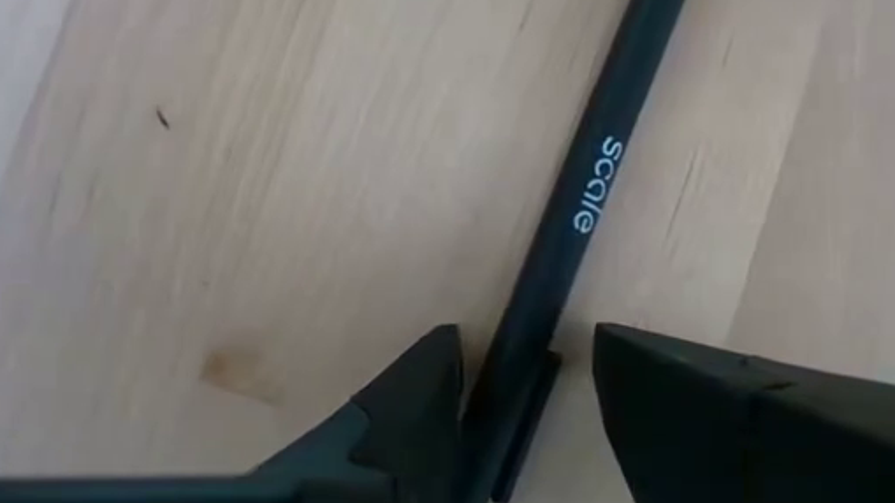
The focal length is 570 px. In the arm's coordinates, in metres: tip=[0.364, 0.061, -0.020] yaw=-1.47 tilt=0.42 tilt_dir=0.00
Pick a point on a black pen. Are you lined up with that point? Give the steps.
Black pen: at (589, 206)
Going straight down, the gripper lands at: (540, 353)
Gap right in the image ≈ 0.007 m
Gap up in the image ≈ 0.026 m
Image right, in the arm's axes = (cos(yaw), sin(yaw)) = (cos(-1.47), sin(-1.47)) = (0.101, -0.995)
Image up, in the arm's axes = (-sin(yaw), cos(yaw)) = (0.995, 0.101)
Move = gap right * image right + gap up * image up = 0.007 * (0.101, -0.995) + 0.026 * (0.995, 0.101) = (0.027, -0.004) m
Target = tip + move = (0.364, 0.061) + (0.027, -0.004) = (0.391, 0.057) m
Distance to move = sqrt(0.027^2 + (-0.004)^2) = 0.027 m
Lined up (within 0.02 m)? 0.027 >= 0.02, so no
